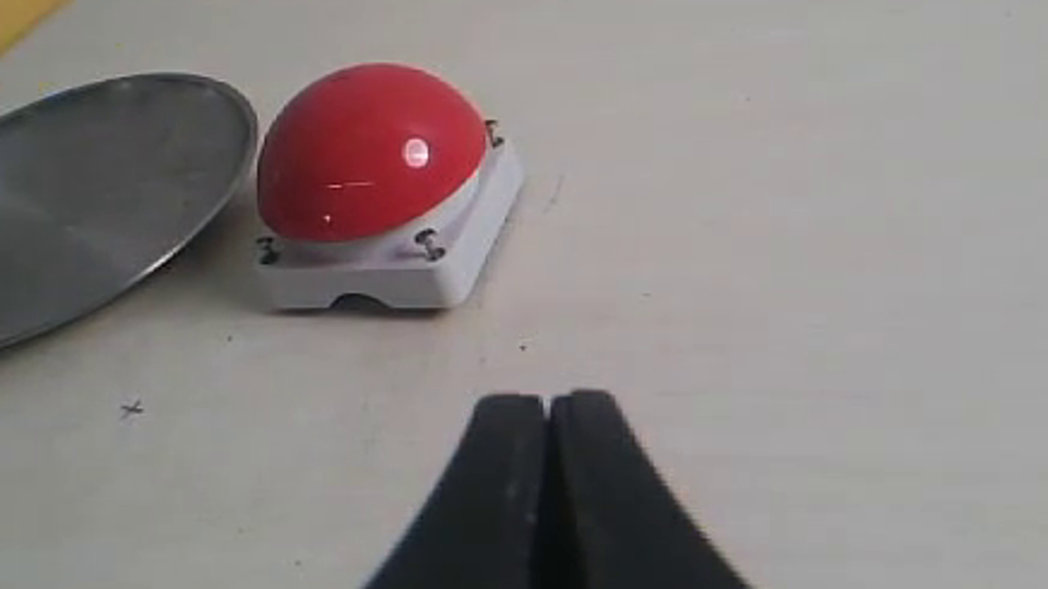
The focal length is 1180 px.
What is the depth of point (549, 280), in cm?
44.5
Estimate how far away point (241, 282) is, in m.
0.493
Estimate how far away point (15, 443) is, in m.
0.445
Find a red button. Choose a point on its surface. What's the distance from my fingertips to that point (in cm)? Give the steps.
Where the fingertips would meet: pixel (550, 483), depth ≈ 12.0 cm
Red button: pixel (376, 143), depth ≈ 43.7 cm
Ahead = object depth - fingertip depth = 43.7 - 12.0 = 31.7 cm
Right of the fingertips ≈ -6.0 cm
Down from the fingertips ≈ -3.6 cm
Distance = sqrt(ahead^2 + right^2 + down^2) = sqrt(31.7^2 + (-6.0)^2 + (-3.6)^2) = 32.5 cm
